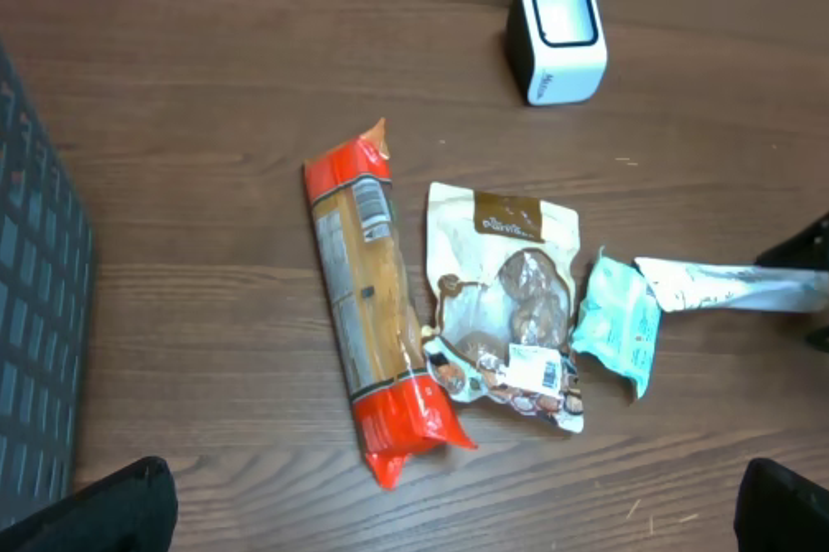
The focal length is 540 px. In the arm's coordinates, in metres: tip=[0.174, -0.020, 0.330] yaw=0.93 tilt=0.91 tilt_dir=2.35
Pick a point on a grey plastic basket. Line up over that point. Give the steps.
Grey plastic basket: pixel (4, 223)
Where the gripper would land: (353, 532)
Offset right in the picture ≈ -0.195 m
Offset up in the picture ≈ 0.136 m
Picture right, in the arm's axes = (cos(yaw), sin(yaw)) = (cos(0.93), sin(0.93)) = (0.598, 0.802)
Picture up, in the arm's axes = (-sin(yaw), cos(yaw)) = (-0.802, 0.598)
Move = offset right × picture right + offset up × picture up = -0.195 × (0.598, 0.802) + 0.136 × (-0.802, 0.598) = (-0.226, -0.075) m
Goal = tip + move = (0.174, -0.020) + (-0.226, -0.075) = (-0.052, -0.095) m
Length of the move = √((-0.226)² + (-0.075)²) = 0.238 m
Already lined up (within 0.02 m)? 0.238 ≥ 0.02, so no
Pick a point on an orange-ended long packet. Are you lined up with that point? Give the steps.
Orange-ended long packet: pixel (402, 409)
Where the gripper would land: (353, 532)
Offset right in the picture ≈ 0.027 m
Offset up in the picture ≈ 0.083 m
Picture right, in the arm's axes = (cos(yaw), sin(yaw)) = (cos(0.93), sin(0.93)) = (0.598, 0.802)
Picture up, in the arm's axes = (-sin(yaw), cos(yaw)) = (-0.802, 0.598)
Move = offset right × picture right + offset up × picture up = 0.027 × (0.598, 0.802) + 0.083 × (-0.802, 0.598) = (-0.050, 0.071) m
Goal = tip + move = (0.174, -0.020) + (-0.050, 0.071) = (0.124, 0.051) m
Length of the move = √((-0.050)² + 0.071²) = 0.087 m
Lined up (within 0.02 m)? 0.087 ≥ 0.02, so no
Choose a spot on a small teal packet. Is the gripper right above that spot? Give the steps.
Small teal packet: pixel (615, 335)
Where the gripper would land: (353, 532)
Offset right in the picture ≈ 0.215 m
Offset up in the picture ≈ 0.164 m
Picture right, in the arm's axes = (cos(yaw), sin(yaw)) = (cos(0.93), sin(0.93)) = (0.598, 0.802)
Picture up, in the arm's axes = (-sin(yaw), cos(yaw)) = (-0.802, 0.598)
Move = offset right × picture right + offset up × picture up = 0.215 × (0.598, 0.802) + 0.164 × (-0.802, 0.598) = (-0.003, 0.271) m
Goal = tip + move = (0.174, -0.020) + (-0.003, 0.271) = (0.171, 0.251) m
Length of the move = √((-0.003)² + 0.271²) = 0.271 m
Lined up (within 0.02 m)? 0.271 ≥ 0.02, so no
